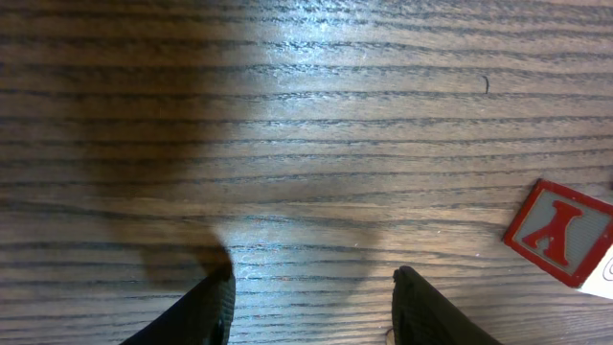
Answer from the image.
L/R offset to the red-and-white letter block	right: 0.088 m
